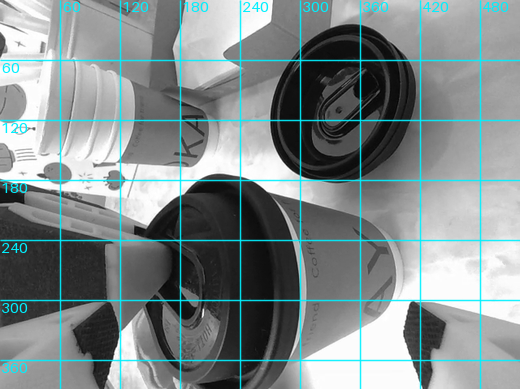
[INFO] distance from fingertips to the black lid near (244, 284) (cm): 1.3
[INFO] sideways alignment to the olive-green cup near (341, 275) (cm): right 3.3
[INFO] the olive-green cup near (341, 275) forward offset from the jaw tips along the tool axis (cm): 3.4
